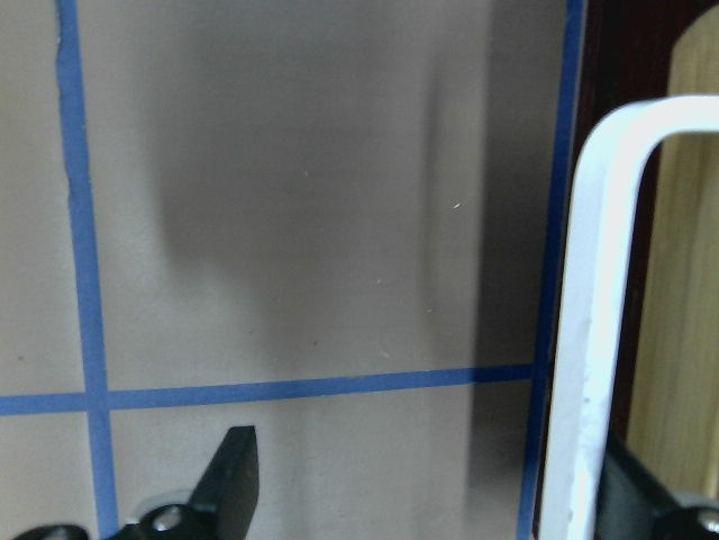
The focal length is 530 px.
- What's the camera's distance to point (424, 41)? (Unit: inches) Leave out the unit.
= 10.2
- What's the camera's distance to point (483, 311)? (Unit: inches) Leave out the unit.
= 12.0
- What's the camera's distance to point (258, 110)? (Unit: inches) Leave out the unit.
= 9.8
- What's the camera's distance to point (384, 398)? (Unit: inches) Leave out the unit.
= 11.9
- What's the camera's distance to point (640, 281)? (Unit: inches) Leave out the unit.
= 7.9
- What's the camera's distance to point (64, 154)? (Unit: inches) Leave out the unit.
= 9.2
